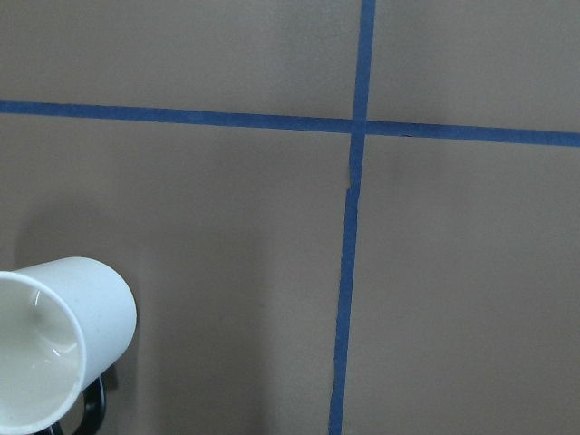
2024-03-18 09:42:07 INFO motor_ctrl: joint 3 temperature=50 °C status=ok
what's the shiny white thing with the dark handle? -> a white mug
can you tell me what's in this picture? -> a white mug with a dark handle lies on its side on a plain greyish-brown surface marked with crossing blue lines.
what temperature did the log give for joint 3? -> 50 °C
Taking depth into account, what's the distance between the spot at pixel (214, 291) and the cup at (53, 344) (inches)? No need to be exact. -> The real-world distance between the spot at pixel (214, 291) and the cup at (53, 344) is approximately 5in.
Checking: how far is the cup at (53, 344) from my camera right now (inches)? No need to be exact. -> The cup at (53, 344) sits 13in from the camera.
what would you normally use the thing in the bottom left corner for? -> it's normally used for drinking things like coffee or tea.
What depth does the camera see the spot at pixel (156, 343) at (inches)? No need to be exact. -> The spot at pixel (156, 343) lies at roughly 13in from the camera.
